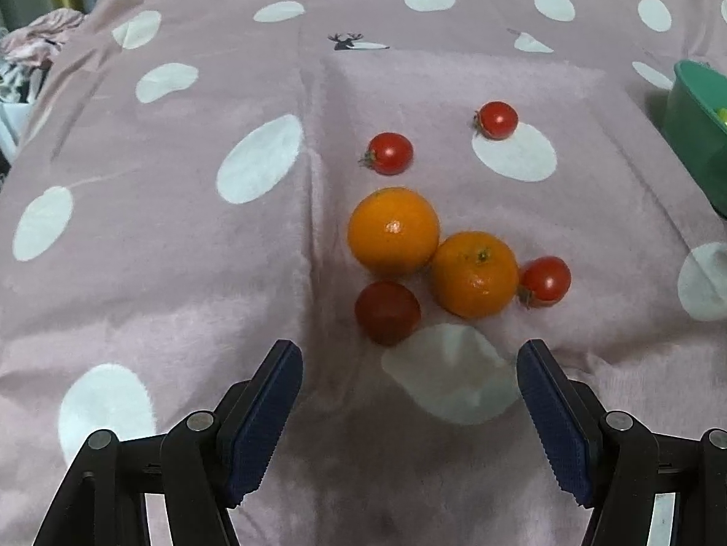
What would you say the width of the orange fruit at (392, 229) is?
1.7 in

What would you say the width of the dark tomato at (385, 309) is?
1.2 in

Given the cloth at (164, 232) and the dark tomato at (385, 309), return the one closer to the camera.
the dark tomato

